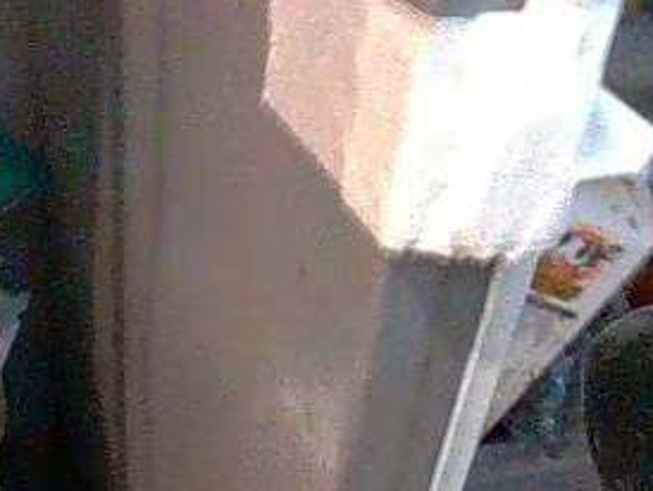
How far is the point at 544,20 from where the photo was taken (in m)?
0.15

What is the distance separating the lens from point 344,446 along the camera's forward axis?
0.660ft

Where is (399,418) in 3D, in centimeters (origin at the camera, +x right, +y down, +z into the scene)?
(1.4, 3.5, 19.4)

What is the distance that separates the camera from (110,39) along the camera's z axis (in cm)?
33.7

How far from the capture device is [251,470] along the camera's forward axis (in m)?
0.27

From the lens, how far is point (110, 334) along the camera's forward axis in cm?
44.9

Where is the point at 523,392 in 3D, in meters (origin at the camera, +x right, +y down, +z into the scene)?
(0.089, 0.068, 0.452)

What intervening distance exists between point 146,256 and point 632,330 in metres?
0.26

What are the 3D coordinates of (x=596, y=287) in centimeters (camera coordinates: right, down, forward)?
(11.1, 1.8, 41.8)

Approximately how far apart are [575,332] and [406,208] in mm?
290

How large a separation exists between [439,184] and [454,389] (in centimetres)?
5.0

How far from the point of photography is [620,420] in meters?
0.10

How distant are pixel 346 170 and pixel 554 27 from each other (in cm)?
4.3

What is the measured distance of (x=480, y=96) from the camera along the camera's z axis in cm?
15.3

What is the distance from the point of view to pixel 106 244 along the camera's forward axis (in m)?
0.42

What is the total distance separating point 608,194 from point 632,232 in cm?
2.3

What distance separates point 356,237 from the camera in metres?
0.18
